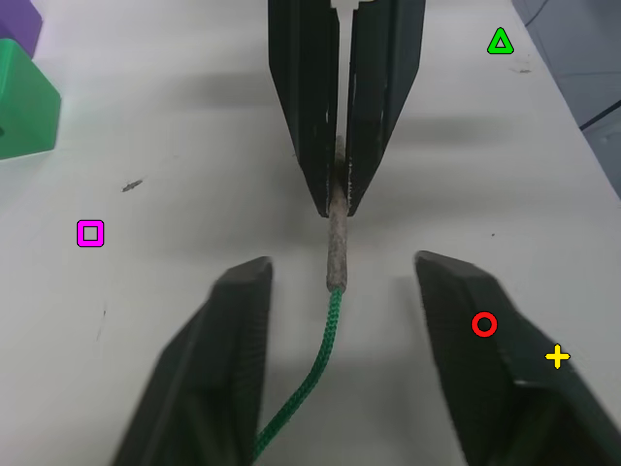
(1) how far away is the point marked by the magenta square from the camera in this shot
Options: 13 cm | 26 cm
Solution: 13 cm
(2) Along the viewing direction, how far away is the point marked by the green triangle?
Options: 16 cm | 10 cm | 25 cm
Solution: 16 cm
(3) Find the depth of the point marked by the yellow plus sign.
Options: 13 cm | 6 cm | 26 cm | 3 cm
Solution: 6 cm
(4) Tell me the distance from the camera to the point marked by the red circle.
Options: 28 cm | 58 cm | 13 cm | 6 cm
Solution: 6 cm
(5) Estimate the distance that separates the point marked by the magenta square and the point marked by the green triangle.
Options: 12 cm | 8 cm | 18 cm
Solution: 18 cm
